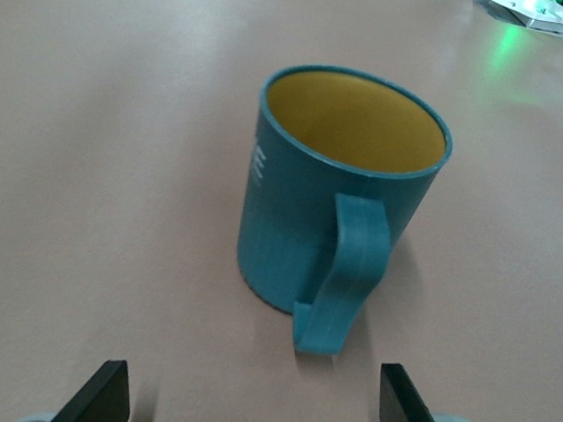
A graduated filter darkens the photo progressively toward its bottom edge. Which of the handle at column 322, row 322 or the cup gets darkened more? the handle
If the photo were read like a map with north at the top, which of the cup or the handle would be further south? the handle
